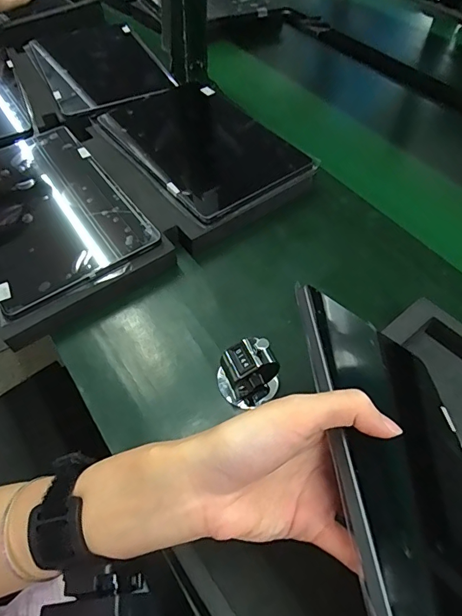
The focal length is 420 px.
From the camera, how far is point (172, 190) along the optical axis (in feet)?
1.599

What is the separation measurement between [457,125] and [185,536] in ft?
4.216

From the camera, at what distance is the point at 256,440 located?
0.639 ft

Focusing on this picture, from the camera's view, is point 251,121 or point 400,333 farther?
point 251,121

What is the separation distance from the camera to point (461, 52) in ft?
3.357

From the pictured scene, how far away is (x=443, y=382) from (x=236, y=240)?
25.6 centimetres

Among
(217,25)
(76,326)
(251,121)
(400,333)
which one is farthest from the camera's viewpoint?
(217,25)

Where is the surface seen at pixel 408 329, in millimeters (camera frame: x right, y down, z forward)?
(157, 18, 378)

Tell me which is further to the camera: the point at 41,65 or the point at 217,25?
the point at 217,25

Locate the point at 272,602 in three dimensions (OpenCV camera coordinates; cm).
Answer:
(2.7, 19.2, 28.1)

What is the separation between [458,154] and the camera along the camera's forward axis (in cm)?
116.8

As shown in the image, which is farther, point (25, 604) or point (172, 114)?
point (172, 114)

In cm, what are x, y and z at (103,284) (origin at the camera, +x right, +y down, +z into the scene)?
(-12.7, -2.3, 42.0)

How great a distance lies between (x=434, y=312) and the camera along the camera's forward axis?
0.387 metres

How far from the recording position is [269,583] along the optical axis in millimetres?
288

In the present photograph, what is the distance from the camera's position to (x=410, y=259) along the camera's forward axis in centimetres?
47.2

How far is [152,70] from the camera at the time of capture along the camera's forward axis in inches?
24.83

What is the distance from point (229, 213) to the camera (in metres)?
0.470

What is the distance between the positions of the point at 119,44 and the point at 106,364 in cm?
59.5

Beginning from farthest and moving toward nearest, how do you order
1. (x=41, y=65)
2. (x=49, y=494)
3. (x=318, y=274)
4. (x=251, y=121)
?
(x=41, y=65) → (x=251, y=121) → (x=318, y=274) → (x=49, y=494)

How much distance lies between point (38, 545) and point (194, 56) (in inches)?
26.51

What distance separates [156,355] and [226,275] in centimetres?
12.0

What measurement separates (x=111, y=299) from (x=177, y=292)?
6.8 centimetres
